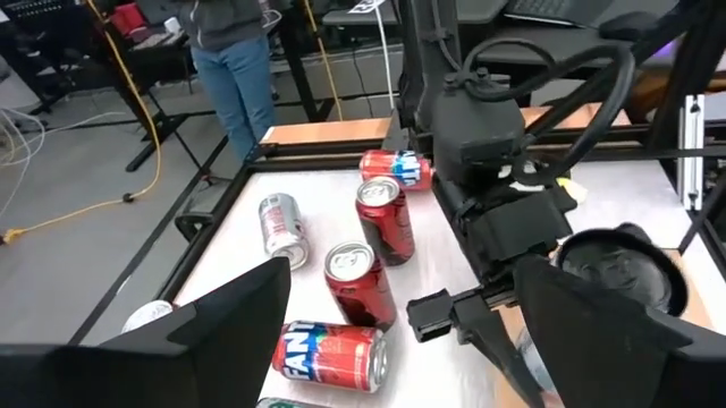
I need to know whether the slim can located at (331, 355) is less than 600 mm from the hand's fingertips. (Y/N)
Y
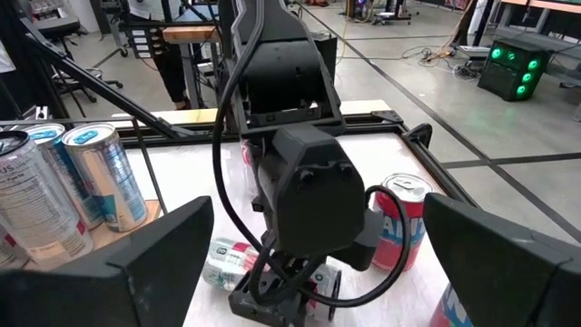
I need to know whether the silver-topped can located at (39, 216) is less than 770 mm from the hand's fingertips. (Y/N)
Y
